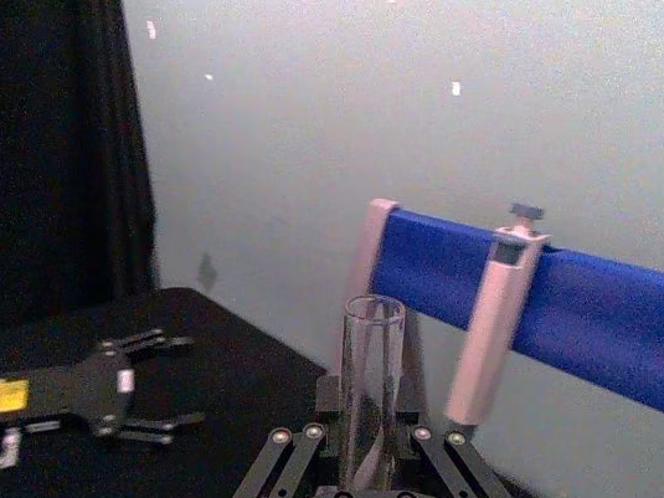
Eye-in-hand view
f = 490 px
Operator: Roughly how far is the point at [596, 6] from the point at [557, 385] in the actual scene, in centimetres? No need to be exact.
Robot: Approximately 30 centimetres.
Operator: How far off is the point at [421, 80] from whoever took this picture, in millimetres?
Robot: Its depth is about 463 millimetres.
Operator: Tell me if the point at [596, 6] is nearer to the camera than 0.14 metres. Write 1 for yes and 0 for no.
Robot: 0
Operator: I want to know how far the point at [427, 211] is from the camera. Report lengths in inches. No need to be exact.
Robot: Depth: 19 inches.
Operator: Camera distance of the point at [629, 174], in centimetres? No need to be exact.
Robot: 35 centimetres or so.
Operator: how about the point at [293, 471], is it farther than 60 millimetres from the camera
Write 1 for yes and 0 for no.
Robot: 1
